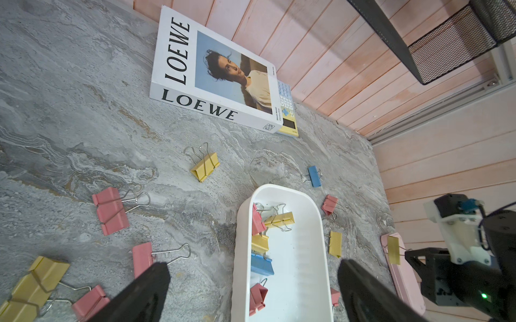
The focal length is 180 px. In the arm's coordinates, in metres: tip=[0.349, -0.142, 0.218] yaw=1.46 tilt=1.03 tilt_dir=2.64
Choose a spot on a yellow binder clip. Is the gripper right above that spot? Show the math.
Yellow binder clip: pixel (205, 167)
Going straight down, the gripper lands at: (175, 262)
Gap right in the image ≈ 0.020 m
Gap up in the image ≈ 0.132 m
Image right, in the arm's axes = (cos(yaw), sin(yaw)) = (cos(1.46), sin(1.46)) = (0.111, 0.994)
Image up, in the arm's axes = (-sin(yaw), cos(yaw)) = (-0.994, 0.111)
Move = gap right × image right + gap up × image up = 0.020 × (0.111, 0.994) + 0.132 × (-0.994, 0.111) = (-0.129, 0.035) m
Goal = tip + move = (0.349, -0.142) + (-0.129, 0.035) = (0.220, -0.107) m
Distance to move = √((-0.129)² + 0.035²) = 0.134 m
Lined up (within 0.02 m)? 0.134 ≥ 0.02, so no
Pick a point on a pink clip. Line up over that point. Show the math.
Pink clip: pixel (94, 301)
Going straight down, the gripper lands at: (175, 262)
Gap right in the image ≈ -0.078 m
Gap up in the image ≈ -0.034 m
Image right, in the arm's axes = (cos(yaw), sin(yaw)) = (cos(1.46), sin(1.46)) = (0.111, 0.994)
Image up, in the arm's axes = (-sin(yaw), cos(yaw)) = (-0.994, 0.111)
Move = gap right × image right + gap up × image up = -0.078 × (0.111, 0.994) + (-0.034) × (-0.994, 0.111) = (0.025, -0.081) m
Goal = tip + move = (0.349, -0.142) + (0.025, -0.081) = (0.374, -0.223) m
Distance to move = √(0.025² + (-0.081)²) = 0.085 m
Lined up before moving (within 0.02 m)? 0.085 ≥ 0.02, so no
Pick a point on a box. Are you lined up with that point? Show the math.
Box: pixel (210, 77)
Going straight down, the gripper lands at: (175, 262)
Gap right in the image ≈ 0.003 m
Gap up in the image ≈ 0.291 m
Image right, in the arm's axes = (cos(yaw), sin(yaw)) = (cos(1.46), sin(1.46)) = (0.111, 0.994)
Image up, in the arm's axes = (-sin(yaw), cos(yaw)) = (-0.994, 0.111)
Move = gap right × image right + gap up × image up = 0.003 × (0.111, 0.994) + 0.291 × (-0.994, 0.111) = (-0.289, 0.035) m
Goal = tip + move = (0.349, -0.142) + (-0.289, 0.035) = (0.060, -0.107) m
Distance to move = √((-0.289)² + 0.035²) = 0.291 m
Lined up (within 0.02 m)? 0.291 ≥ 0.02, so no
